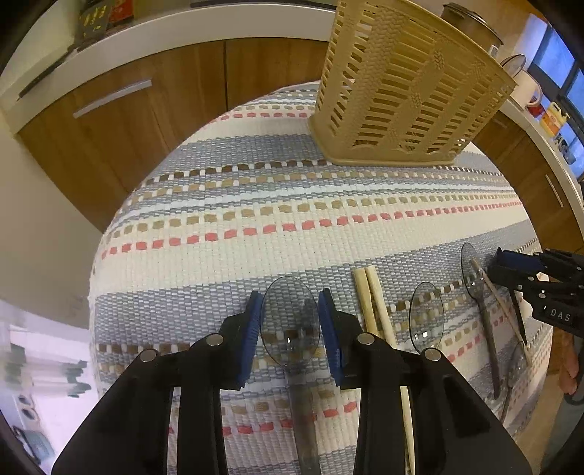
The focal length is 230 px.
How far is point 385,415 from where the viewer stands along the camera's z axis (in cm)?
4.2

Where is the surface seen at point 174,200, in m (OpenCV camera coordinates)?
(-0.086, -0.031, 0.148)

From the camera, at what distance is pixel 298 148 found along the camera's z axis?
0.598 ft

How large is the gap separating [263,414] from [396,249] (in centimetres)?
14.5

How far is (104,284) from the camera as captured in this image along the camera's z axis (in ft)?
0.382

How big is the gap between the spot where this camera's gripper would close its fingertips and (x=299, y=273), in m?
0.019

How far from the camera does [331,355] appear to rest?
79 millimetres

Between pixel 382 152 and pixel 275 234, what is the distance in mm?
119

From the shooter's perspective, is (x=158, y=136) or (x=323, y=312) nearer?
(x=323, y=312)

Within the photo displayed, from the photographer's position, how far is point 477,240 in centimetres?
17.4

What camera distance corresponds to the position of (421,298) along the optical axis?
0.143 m

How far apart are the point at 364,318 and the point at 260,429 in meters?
0.096

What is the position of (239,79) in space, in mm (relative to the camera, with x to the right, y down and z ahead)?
(-77, -240, 259)

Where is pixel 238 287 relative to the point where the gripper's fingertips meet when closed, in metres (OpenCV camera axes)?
(-0.032, -0.007, 0.001)

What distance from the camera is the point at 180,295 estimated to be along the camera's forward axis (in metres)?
0.125

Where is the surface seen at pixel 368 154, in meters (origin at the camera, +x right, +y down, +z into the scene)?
(0.066, -0.076, 0.174)

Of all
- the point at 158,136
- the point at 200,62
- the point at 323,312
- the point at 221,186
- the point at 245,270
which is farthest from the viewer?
the point at 158,136

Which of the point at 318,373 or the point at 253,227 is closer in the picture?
the point at 318,373

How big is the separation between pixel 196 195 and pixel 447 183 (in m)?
0.247

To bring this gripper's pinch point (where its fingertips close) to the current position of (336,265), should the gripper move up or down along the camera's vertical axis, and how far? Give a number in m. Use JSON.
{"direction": "up", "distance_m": 0.020}

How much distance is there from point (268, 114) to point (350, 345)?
210mm

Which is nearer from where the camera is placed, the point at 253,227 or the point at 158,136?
the point at 253,227

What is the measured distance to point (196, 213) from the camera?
0.484 ft

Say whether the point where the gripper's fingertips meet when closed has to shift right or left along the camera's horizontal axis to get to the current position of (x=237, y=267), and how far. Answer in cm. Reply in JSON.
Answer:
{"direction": "left", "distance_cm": 3.4}

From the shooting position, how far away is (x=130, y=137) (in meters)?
0.269

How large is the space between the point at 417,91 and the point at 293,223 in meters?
0.133

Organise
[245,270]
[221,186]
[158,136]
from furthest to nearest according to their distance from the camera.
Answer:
[158,136], [221,186], [245,270]
